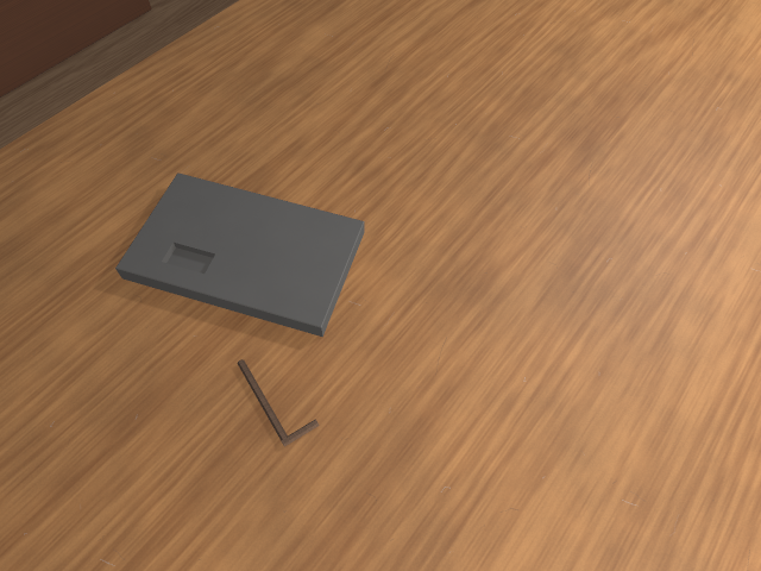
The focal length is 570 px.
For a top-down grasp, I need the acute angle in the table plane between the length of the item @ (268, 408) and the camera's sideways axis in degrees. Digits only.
57
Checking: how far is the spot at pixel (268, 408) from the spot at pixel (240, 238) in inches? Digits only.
4.0
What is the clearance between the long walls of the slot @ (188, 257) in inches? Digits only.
0.6
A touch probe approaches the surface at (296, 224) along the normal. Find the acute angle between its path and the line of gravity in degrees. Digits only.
0
